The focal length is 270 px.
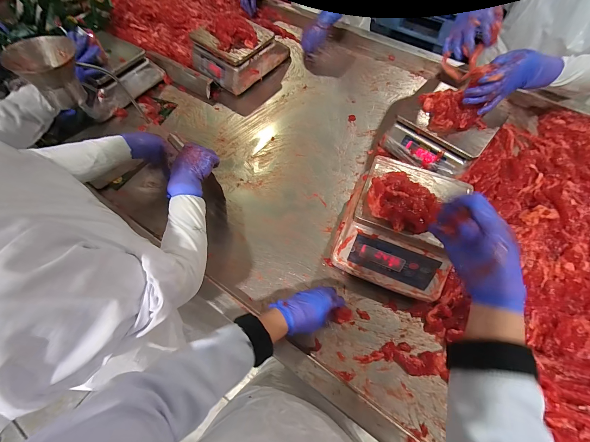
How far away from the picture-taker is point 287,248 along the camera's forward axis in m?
0.632

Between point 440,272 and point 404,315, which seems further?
point 404,315

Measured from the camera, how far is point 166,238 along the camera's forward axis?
0.462m

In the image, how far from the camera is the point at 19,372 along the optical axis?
26.2cm

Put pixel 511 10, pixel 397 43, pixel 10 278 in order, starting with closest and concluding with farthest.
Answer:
pixel 10 278 → pixel 511 10 → pixel 397 43

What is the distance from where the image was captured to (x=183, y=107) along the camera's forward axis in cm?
86.6

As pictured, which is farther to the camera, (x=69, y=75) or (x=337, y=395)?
(x=69, y=75)

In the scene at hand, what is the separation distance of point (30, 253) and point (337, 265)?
483 millimetres

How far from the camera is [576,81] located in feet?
1.879

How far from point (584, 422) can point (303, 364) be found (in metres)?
0.473

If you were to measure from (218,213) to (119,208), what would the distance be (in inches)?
9.42

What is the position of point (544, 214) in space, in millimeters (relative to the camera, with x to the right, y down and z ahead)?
(540, -13, 574)

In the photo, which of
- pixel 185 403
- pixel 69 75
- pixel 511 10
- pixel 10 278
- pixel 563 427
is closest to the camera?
pixel 10 278

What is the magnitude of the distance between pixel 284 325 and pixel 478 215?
31.7cm

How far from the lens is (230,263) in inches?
24.44

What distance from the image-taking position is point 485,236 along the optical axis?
0.339 meters

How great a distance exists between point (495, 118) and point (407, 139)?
22.0 cm

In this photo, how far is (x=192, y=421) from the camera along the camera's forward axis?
32.1 centimetres

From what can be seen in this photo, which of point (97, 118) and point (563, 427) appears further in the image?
point (97, 118)

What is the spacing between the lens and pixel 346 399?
0.459 metres

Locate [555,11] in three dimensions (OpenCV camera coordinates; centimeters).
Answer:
(66.2, -53.2, 67.4)

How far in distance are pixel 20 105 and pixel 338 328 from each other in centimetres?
87.3

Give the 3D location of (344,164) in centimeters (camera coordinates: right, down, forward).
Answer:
(14.1, -16.0, 75.5)
